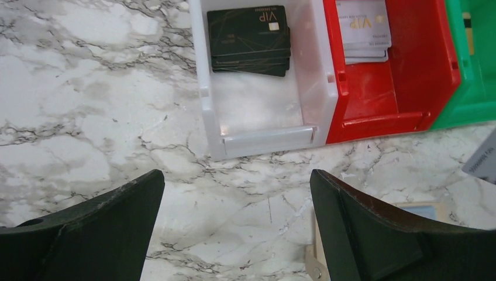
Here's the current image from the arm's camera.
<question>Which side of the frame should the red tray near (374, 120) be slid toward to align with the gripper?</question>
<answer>Left.</answer>
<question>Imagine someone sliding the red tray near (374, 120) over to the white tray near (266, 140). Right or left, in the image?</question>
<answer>Left.</answer>
